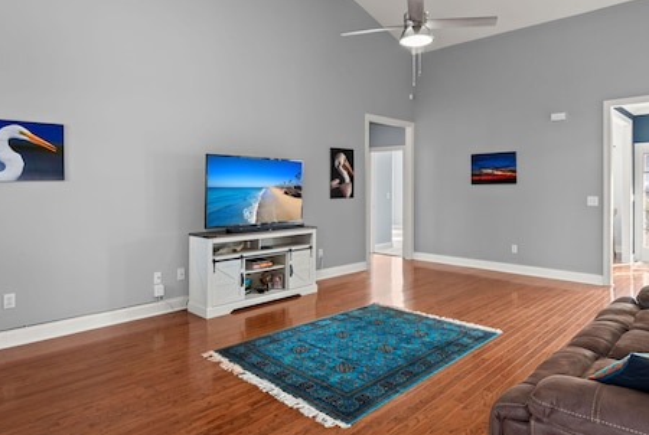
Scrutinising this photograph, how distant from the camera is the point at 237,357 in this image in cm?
337

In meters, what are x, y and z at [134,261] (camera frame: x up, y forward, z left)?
(-0.40, 4.39, 1.77)

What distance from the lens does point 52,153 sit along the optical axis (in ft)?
12.6

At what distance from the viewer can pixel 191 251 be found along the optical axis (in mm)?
4599

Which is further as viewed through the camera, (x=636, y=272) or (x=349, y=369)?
(x=636, y=272)

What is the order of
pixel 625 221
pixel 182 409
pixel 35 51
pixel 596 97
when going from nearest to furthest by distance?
pixel 182 409 < pixel 35 51 < pixel 596 97 < pixel 625 221

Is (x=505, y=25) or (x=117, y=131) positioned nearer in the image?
(x=117, y=131)

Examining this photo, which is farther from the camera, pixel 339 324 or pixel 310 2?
pixel 310 2

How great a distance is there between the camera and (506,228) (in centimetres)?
628

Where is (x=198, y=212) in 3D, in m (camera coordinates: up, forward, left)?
(0.06, 4.81, 1.31)

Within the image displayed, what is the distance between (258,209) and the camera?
5004 millimetres

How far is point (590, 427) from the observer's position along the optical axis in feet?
4.30

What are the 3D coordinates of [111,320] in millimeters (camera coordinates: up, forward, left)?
(-917, 4243, 1904)

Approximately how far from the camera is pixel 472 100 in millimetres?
6564

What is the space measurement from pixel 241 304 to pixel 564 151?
4.46 metres

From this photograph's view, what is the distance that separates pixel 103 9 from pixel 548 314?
197 inches

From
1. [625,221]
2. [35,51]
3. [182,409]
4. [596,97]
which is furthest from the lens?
[625,221]

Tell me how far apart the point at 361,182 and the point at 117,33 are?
356 centimetres

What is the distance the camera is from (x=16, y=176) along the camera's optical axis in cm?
369

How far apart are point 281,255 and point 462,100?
3782 millimetres

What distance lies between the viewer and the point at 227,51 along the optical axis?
488 centimetres

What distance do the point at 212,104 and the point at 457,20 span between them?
2643 mm

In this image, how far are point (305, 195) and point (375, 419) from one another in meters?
3.61
